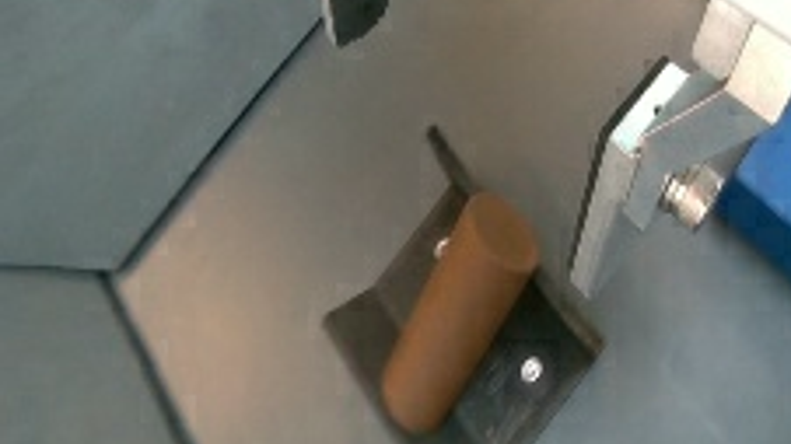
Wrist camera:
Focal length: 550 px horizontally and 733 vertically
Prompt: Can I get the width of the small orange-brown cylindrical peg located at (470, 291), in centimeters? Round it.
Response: 4

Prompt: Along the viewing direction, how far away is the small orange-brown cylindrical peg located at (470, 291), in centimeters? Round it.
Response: 25

